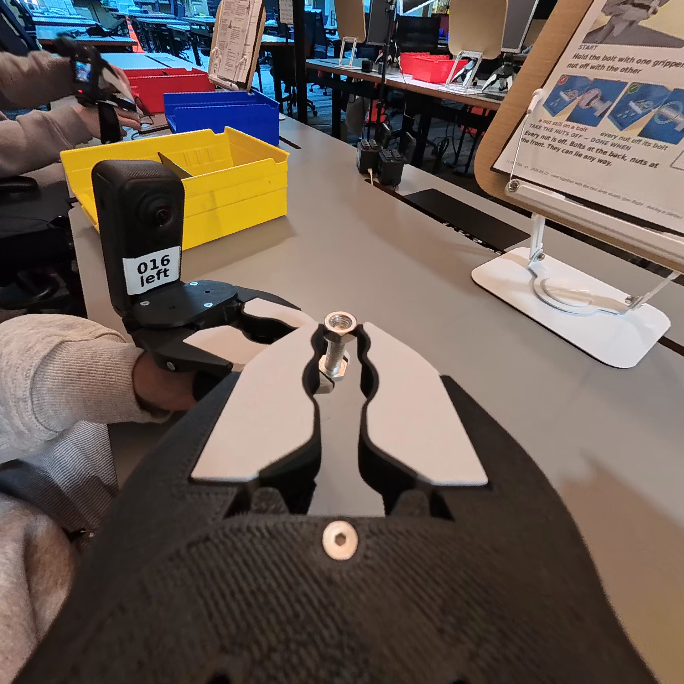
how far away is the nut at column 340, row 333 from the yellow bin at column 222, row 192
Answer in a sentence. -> A string stretched from the yellow bin at column 222, row 192 to the nut at column 340, row 333 would measure 40.9 centimeters.
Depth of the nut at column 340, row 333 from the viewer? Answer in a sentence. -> The nut at column 340, row 333 is at a depth of 14.0 centimeters.
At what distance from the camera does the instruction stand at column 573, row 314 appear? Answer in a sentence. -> In this image, the depth of the instruction stand at column 573, row 314 is roughly 38.9 centimeters.
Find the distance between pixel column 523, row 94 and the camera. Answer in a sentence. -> The camera is separated from pixel column 523, row 94 by 31.7 centimeters.
